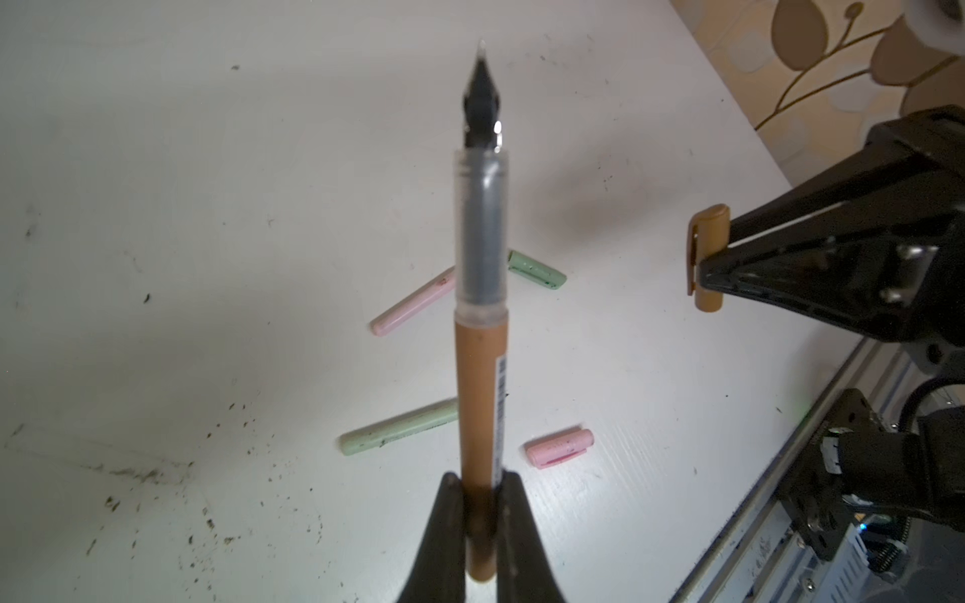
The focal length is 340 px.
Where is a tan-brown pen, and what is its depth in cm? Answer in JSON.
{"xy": [480, 160], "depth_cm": 5.9}
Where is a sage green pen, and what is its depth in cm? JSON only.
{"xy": [440, 413], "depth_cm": 24.5}
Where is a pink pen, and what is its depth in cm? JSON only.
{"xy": [440, 285], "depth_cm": 27.5}
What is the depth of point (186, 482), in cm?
19.6
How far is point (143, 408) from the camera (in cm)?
19.9
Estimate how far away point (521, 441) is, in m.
0.267
